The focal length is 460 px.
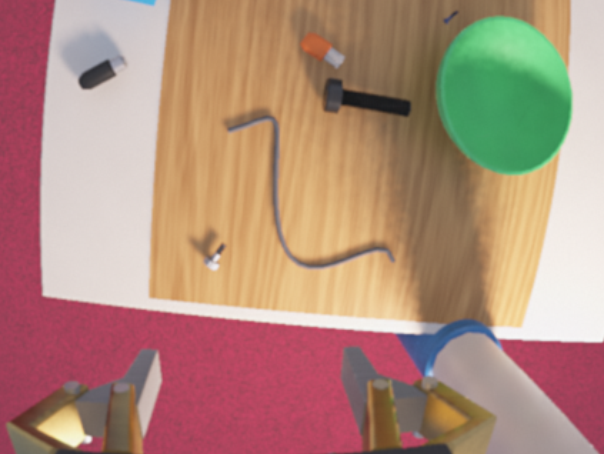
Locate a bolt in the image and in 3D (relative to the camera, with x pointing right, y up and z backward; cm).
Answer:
(214, 257), at (-7.8, -2.7, -40.3)

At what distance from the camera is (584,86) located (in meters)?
0.414

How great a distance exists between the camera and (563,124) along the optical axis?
36.9 centimetres

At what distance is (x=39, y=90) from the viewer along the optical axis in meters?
1.152

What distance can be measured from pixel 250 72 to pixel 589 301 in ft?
1.484

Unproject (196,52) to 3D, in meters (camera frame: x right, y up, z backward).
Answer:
(-0.090, 0.155, -0.374)

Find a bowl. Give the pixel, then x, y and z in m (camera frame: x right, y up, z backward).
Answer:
(504,96), at (0.198, 0.128, -0.404)

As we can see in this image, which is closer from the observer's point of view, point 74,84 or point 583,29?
point 74,84

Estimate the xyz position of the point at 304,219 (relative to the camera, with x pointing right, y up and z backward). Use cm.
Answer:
(0.3, 0.7, -41.4)

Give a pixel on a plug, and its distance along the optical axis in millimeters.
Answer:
[321,49], 372 millimeters

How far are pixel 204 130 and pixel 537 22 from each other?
35.1cm

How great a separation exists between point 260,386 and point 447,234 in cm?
113.6

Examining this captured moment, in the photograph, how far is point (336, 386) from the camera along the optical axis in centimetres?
143.5

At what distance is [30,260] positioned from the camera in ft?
4.105

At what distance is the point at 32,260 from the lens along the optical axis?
1252 millimetres

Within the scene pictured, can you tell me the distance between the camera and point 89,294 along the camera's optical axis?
0.409 metres

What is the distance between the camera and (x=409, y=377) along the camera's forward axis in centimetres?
145.6

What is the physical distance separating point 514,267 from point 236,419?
1236 mm
